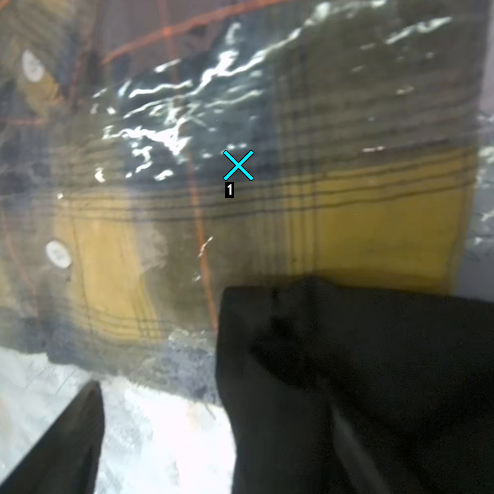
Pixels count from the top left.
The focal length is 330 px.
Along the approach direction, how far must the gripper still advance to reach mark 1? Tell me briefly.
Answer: Mark 1: 2.7 centimeters.
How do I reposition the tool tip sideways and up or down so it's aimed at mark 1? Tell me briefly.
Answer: 0.9 centimeters to the right and 5.6 centimeters up, then it's aligned.
